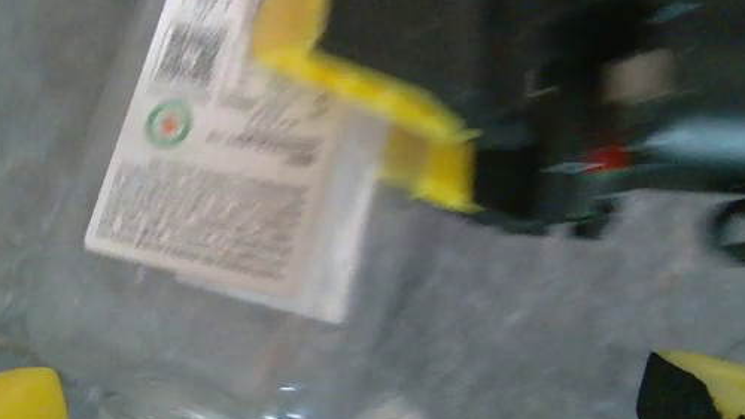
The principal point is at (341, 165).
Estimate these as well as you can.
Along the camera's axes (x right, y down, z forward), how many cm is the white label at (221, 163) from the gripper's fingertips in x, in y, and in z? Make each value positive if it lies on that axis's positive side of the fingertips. (-3.2, -3.5, 5.8)
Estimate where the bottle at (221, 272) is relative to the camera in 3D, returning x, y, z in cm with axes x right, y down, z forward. (-3.0, 2.6, 14.6)
